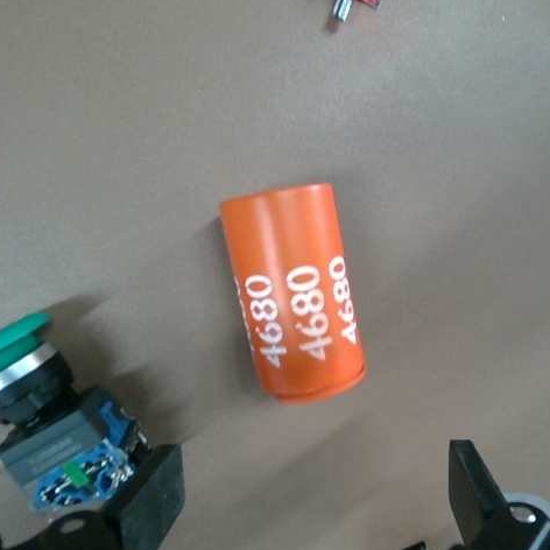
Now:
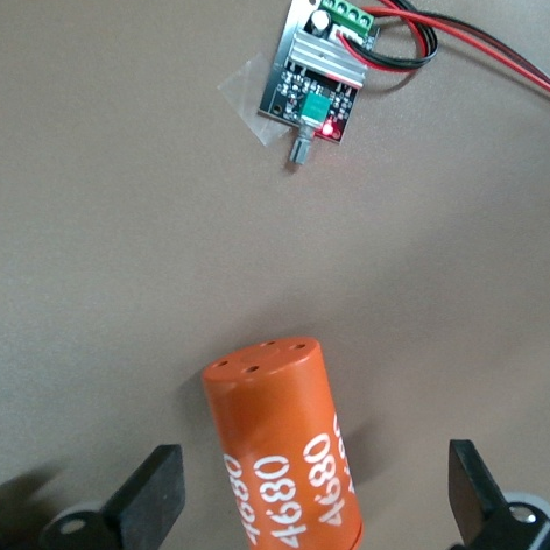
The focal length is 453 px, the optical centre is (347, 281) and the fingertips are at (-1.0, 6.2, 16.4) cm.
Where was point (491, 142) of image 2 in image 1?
[519, 21]
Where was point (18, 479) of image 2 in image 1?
[71, 300]
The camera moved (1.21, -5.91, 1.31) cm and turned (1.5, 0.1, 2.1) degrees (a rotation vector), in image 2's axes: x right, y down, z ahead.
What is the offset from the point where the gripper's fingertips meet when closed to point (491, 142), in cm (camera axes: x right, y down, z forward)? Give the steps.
Match in image 1: (519, 21)
Lens distortion: small
With the camera's turn undone = (519, 21) rotated by (-1.5, -0.1, -2.1) degrees = (506, 31)
Disparity in y = 31 - 142 = -111 px
Pixels from centre = 31 - 281 = -250 px
Depth = (focal length × move down - pixels from centre × move ahead) / disparity = (453 × (-5.91) - (-250) × 1.31) / (-111) = (-2677.23 - (-327.5)) / (-111) = -2349.73 / (-111) = 21.2 cm
Right of the camera = (x - centre x) × depth / focal length = (491 - 347) × 21.2 / 453 = 6.7 cm
Down from the camera = (y - centre y) × depth / focal length = (142 - 281) × 21.2 / 453 = -6.5 cm
Offset = (right, down, depth) - fingertips = (6.7, -6.5, 21.2) - (-1.0, 6.2, 16.4) = (7.7, -12.7, 4.8) cm
Is that point where the fingertips would close? no
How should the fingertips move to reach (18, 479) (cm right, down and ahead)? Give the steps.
Match in image 1: (71, 300)
Lens distortion: small
With the camera's turn undone = (71, 300) rotated by (-1.5, -0.1, -2.1) degrees = (71, 322)
Disparity in y = 322 - 479 = -157 px
Pixels from centre = 322 - 281 = 41 px
Depth = (focal length × move down - pixels from centre × move ahead) / disparity = (453 × (-5.91) - 41 × 1.31) / (-157) = (-2677.23 - 53.71) / (-157) = -2730.94 / (-157) = 17.4 cm
Right of the camera ≈ -12.8 cm
Down from the camera ≈ 7.7 cm
Offset = (right, down, depth) - fingertips = (-12.8, 7.7, 17.4) - (-1.0, 6.2, 16.4) = (-11.8, 1.5, 1.0) cm
Is that point where the fingertips would close? no
